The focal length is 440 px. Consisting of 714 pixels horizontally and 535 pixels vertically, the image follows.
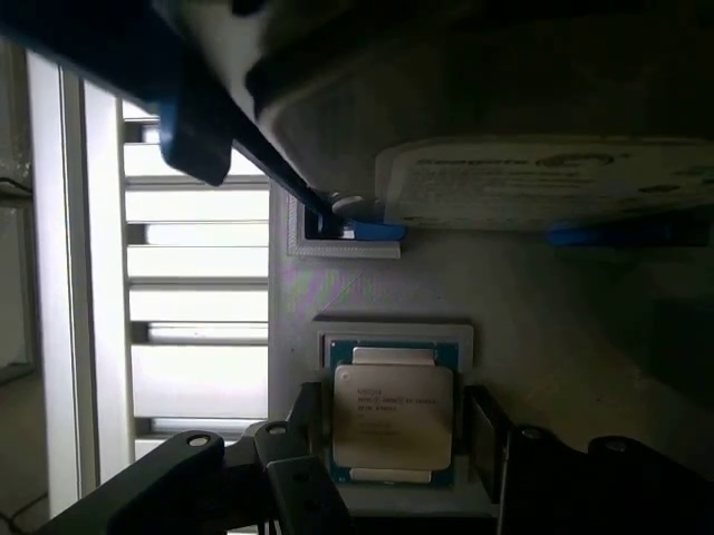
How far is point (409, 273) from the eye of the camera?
0.536 ft

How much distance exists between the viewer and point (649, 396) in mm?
163

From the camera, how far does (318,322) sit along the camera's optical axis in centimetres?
15.9

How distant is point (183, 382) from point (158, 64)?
0.170 m

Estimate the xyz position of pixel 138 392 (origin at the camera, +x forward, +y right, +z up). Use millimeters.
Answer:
(180, -90, -50)

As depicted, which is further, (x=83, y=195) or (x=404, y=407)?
(x=83, y=195)

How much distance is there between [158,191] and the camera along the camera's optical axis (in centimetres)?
17.4

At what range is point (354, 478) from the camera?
15.8cm

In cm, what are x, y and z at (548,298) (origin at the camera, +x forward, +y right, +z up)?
(16.2, 7.1, -0.9)

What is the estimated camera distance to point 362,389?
0.154 m

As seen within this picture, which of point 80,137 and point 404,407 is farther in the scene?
point 80,137

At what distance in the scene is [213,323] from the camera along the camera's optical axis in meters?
0.177

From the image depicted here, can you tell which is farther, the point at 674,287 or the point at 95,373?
the point at 95,373

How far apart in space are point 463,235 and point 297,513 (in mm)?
116

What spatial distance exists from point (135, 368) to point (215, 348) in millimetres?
35

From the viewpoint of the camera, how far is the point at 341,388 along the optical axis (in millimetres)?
154

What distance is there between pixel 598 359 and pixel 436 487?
0.077 meters

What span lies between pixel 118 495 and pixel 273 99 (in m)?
0.077

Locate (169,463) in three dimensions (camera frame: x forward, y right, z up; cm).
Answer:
(8.9, -3.8, -3.9)

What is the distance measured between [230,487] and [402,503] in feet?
0.305

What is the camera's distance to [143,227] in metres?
0.176
